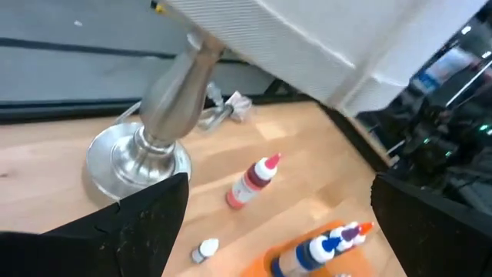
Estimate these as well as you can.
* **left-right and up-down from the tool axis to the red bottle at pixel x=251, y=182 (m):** 0.01 to the left, 0.12 down
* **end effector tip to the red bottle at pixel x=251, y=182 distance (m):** 0.24
